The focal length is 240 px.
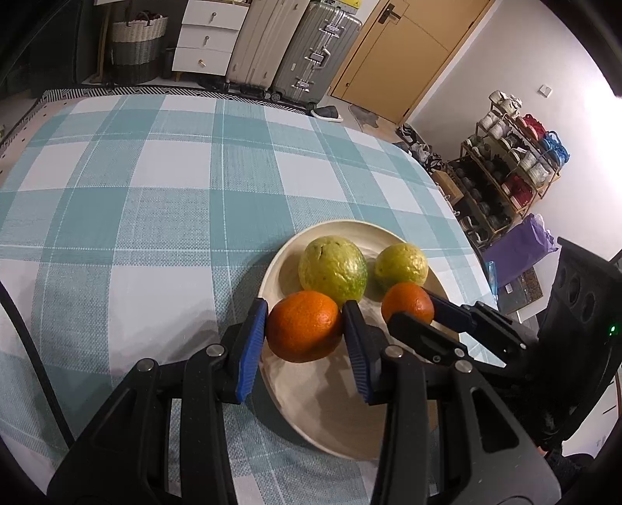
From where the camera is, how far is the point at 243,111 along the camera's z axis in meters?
0.333

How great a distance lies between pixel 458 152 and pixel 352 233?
239.4 cm

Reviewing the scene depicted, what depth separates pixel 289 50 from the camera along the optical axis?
1.242 metres

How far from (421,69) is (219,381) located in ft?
9.462

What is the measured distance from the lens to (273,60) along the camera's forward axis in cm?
128.2

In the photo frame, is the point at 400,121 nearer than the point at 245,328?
No

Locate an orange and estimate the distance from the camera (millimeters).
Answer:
[304, 325], 112 millimeters

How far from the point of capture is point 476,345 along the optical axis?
266 millimetres

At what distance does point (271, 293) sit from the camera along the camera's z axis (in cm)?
17.0

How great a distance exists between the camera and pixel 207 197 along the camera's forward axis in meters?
0.219

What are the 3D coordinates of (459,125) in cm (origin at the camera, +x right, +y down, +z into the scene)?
(156.4, -120.8, 184.7)

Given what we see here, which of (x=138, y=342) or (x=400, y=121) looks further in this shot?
(x=400, y=121)

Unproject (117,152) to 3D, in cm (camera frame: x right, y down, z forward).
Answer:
(-21.7, -10.5, 19.6)

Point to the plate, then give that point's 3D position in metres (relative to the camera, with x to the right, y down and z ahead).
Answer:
(334, 427), at (0.022, 0.140, 0.140)

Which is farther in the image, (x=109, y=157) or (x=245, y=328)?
(x=109, y=157)

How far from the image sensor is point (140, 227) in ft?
0.565

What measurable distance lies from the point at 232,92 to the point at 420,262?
1.768 metres

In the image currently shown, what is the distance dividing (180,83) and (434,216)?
5.986 ft

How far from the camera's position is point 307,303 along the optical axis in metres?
0.120
